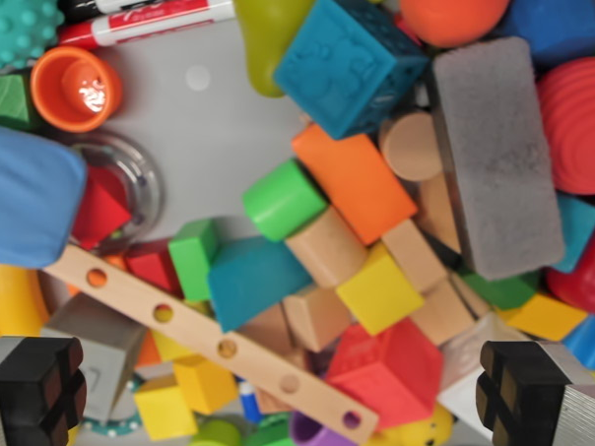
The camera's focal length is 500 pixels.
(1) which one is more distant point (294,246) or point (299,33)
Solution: point (294,246)
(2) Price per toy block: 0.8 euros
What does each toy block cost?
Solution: 0.8 euros
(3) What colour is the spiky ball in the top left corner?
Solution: The spiky ball is turquoise.
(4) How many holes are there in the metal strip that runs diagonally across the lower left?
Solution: The strip with holes is made of wood, not metal, and it has five visible holes.
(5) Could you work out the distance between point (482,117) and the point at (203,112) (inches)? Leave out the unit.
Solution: 7.2
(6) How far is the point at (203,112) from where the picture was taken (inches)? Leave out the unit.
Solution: 13.6
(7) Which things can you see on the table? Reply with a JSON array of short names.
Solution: ["whiteboard eraser", "markers", "toy pear", "small cup", "wooden strip with holes", "toy blocks", "spiky ball", "round clear container"]
